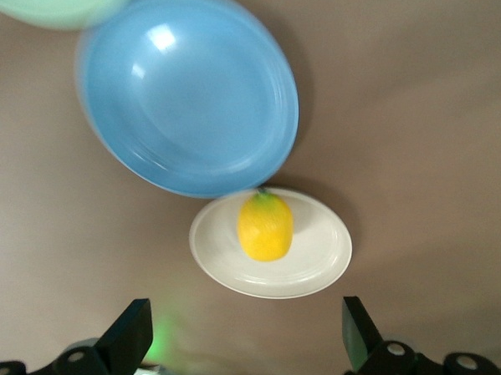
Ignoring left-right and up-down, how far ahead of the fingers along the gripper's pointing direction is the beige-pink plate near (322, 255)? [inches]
9.2in
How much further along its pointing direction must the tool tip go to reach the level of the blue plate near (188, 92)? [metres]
0.148m
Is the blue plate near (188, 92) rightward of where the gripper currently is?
No
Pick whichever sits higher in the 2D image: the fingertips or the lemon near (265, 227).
The lemon near (265, 227)
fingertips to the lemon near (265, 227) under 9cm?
No
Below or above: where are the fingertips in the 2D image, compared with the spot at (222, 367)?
Above
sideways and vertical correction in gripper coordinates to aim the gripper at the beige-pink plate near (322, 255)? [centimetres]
Right 7.9cm, then down 5.6cm
